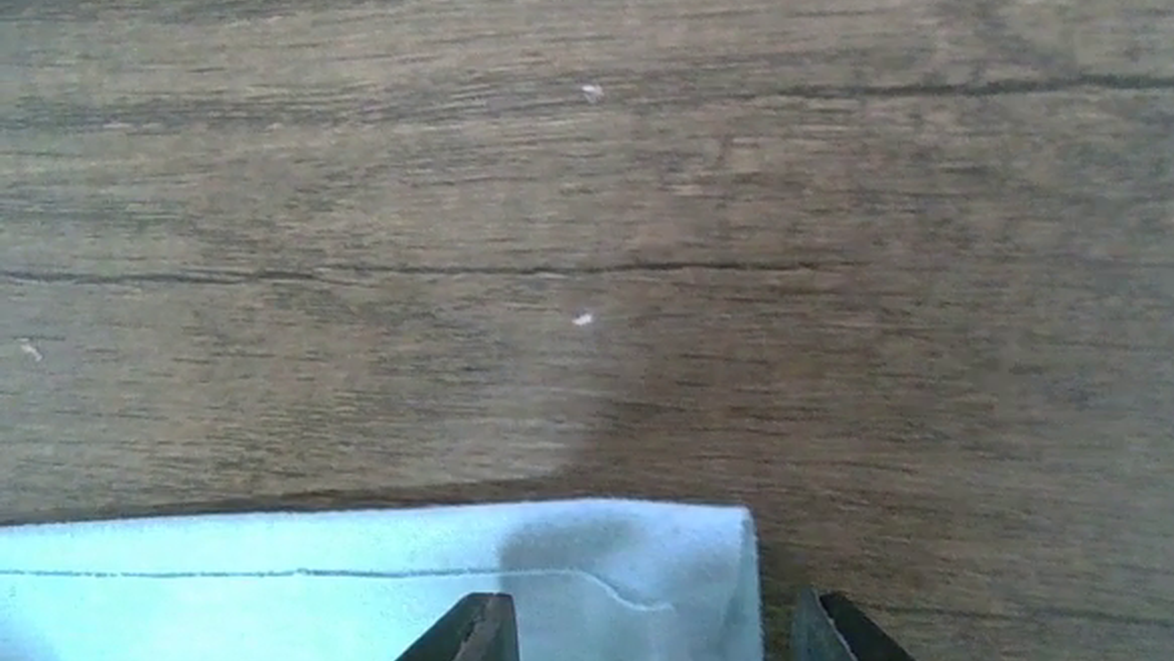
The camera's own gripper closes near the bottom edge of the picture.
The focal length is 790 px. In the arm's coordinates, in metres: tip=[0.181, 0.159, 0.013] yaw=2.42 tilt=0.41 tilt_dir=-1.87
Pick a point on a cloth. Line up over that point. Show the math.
Cloth: at (176, 649)
Where the gripper would land: (658, 631)
Offset right in the image ~ -0.071 m
Offset up in the image ~ -0.008 m
Image right, in the arm's axes = (cos(yaw), sin(yaw)) = (cos(2.42), sin(2.42)) = (-0.751, 0.661)
Image up, in the arm's axes = (-sin(yaw), cos(yaw)) = (-0.661, -0.751)
Move = offset right * image right + offset up * image up = -0.071 * (-0.751, 0.661) + (-0.008) * (-0.661, -0.751) = (0.059, -0.041) m
Goal = tip + move = (0.181, 0.159) + (0.059, -0.041) = (0.240, 0.118) m
Length of the move = sqrt(0.059**2 + (-0.041)**2) = 0.072 m
Lined up before the move (within 0.02 m)? 0.072 >= 0.02, so no
